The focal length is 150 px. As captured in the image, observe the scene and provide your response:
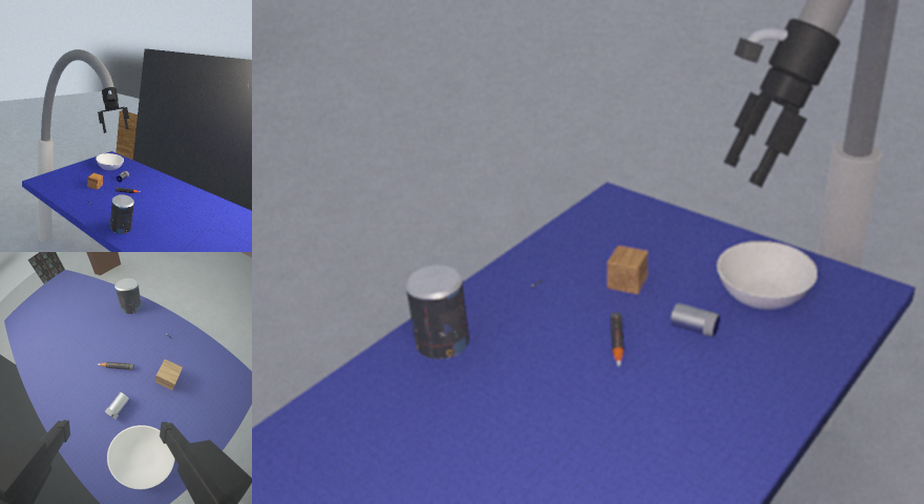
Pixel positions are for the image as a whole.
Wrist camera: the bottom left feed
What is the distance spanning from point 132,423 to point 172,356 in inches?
8.28

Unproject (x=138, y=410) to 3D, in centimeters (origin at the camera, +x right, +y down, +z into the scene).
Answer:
(3.2, 7.9, 35.4)

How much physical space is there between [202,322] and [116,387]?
1258 mm

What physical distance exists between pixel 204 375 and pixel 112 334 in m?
0.305

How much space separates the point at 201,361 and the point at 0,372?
1.059 metres

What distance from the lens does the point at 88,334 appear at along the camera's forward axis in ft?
1.554

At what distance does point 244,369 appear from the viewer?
33.9 centimetres

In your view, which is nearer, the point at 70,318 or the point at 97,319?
the point at 97,319

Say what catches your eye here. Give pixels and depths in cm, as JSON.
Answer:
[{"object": "bowl", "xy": [139, 458], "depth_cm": 30.6}, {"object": "can", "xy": [128, 295], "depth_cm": 39.8}, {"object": "cube", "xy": [168, 374], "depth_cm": 32.5}, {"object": "battery", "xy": [117, 405], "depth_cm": 33.4}, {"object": "marker", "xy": [118, 365], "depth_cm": 39.0}]

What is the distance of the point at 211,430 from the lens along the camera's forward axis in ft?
0.992

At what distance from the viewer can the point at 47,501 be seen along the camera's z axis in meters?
0.333

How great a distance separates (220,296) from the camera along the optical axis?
1314mm

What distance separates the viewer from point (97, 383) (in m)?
0.399

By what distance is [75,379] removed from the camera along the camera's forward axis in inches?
16.40

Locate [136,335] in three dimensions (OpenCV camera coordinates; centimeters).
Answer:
(3.4, -13.2, 43.9)

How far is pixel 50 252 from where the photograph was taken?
3.327 ft

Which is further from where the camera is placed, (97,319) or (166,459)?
(97,319)
